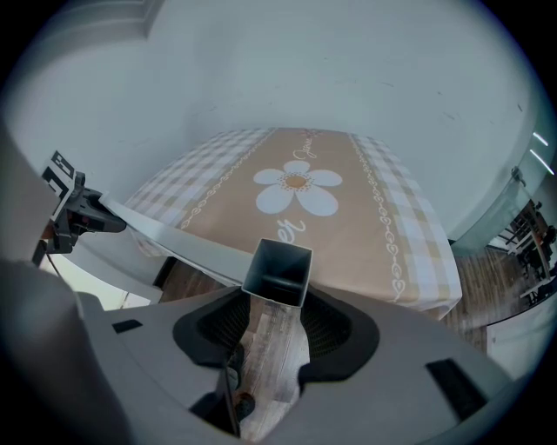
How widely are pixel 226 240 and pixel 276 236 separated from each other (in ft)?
0.22

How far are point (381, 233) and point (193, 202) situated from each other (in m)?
0.32

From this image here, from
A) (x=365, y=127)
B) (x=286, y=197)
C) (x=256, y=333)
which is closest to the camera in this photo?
(x=286, y=197)

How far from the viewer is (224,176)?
0.902 ft

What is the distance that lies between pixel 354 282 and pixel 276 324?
77.9cm

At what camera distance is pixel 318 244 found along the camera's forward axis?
0.16 meters

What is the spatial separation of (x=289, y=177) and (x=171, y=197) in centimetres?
26.2

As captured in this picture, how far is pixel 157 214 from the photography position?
215 mm

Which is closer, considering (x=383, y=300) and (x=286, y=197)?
(x=383, y=300)

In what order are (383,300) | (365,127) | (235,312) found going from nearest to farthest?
(235,312), (383,300), (365,127)

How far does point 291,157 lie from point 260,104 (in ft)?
1.50

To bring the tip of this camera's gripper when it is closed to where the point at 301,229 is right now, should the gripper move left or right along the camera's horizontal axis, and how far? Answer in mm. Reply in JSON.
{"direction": "right", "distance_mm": 40}

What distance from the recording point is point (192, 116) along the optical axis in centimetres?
59.4

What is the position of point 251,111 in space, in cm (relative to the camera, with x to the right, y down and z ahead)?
(-12.7, -54.6, 53.9)

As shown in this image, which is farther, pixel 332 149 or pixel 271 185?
pixel 332 149

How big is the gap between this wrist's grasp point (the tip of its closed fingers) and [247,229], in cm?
9.2

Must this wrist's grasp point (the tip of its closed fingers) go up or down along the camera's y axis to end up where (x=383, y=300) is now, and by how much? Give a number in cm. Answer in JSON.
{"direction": "down", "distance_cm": 4.0}

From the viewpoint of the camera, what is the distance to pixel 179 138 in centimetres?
72.3

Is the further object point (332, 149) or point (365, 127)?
point (365, 127)

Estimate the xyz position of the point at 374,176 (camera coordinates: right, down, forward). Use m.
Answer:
(0.221, -0.102, 0.250)

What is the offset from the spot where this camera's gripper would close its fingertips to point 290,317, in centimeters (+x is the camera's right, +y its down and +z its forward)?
(8.5, 53.5, 58.0)

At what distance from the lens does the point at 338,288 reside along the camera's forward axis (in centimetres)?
12.6

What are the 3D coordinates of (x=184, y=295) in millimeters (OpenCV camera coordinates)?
(-698, 558, 785)

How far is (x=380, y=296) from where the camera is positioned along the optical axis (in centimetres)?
11.5

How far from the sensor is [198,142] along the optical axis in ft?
2.38

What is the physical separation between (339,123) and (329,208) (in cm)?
55.8

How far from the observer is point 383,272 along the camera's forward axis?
0.416ft
